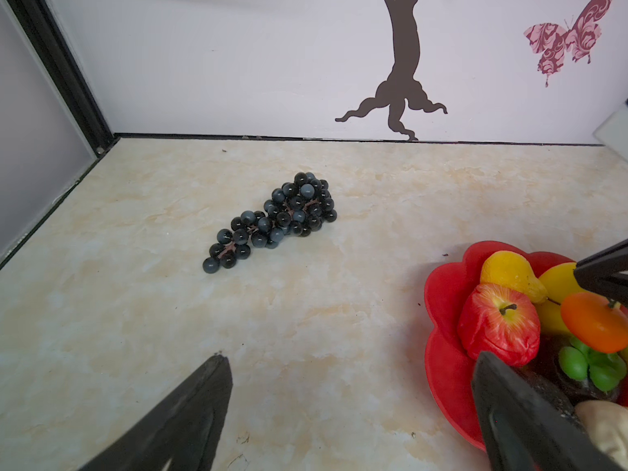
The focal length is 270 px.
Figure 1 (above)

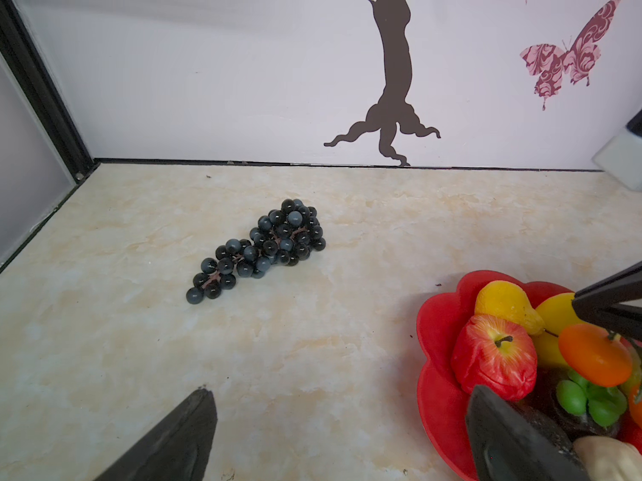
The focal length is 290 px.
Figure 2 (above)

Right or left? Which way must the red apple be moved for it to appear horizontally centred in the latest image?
left
